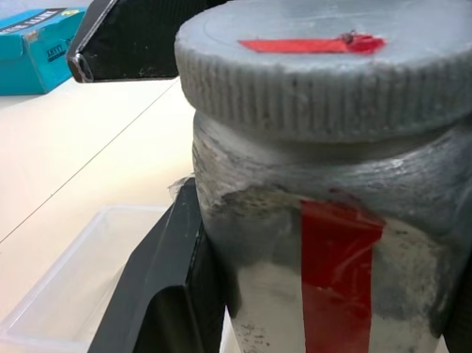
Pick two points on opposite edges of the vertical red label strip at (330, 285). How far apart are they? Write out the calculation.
True span ≈ 1.1 cm
Edge pixels: (302, 285), (371, 285)
Span in the image = 371 − 302 = 69 px
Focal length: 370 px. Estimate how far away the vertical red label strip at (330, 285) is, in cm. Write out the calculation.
Distance = focal length × true span ÷ span in the image = 370 × 1.1 ÷ 69 = 5.9 cm
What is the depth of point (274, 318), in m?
0.068
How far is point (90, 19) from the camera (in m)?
0.073
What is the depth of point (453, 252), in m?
0.060
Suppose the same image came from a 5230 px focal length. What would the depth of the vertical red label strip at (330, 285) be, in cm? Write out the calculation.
Distance = focal length × true span ÷ span in the image = 5230 × 1.1 ÷ 69 = 83.4 cm
